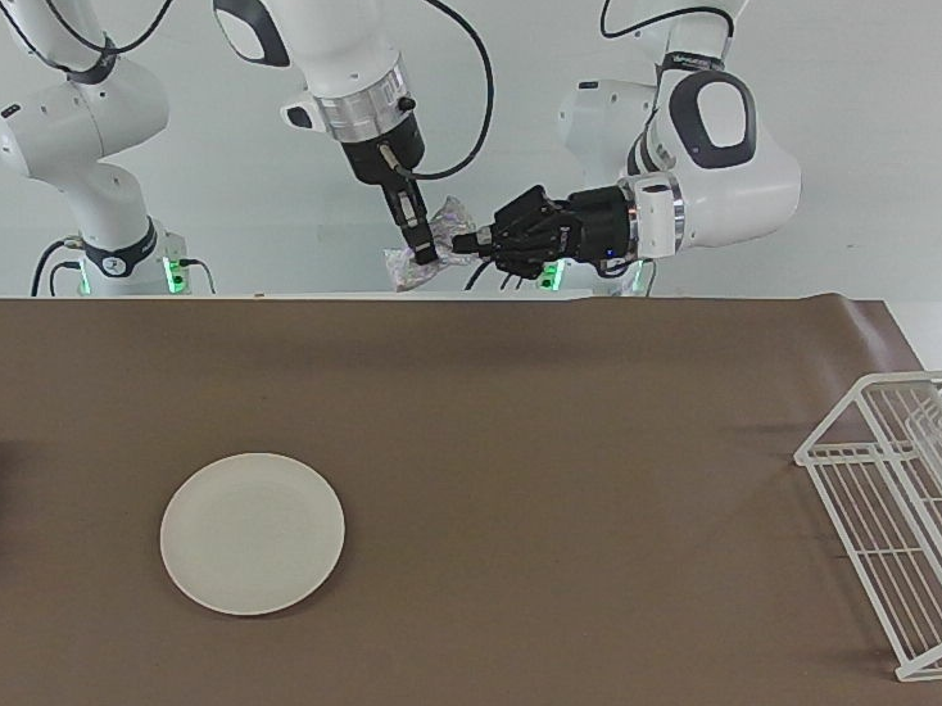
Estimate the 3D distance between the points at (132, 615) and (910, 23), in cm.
181.1
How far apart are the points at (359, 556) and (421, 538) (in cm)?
8.3
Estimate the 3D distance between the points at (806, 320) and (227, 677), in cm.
103.1
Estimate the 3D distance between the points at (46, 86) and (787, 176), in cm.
92.7
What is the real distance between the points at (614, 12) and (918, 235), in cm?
148.9
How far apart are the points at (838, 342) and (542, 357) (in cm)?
46.7
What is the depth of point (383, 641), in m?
0.920
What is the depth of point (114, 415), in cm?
110.5
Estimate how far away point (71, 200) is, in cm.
117.4
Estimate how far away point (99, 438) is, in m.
1.081
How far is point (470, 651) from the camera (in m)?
0.917
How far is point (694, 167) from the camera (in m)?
0.799
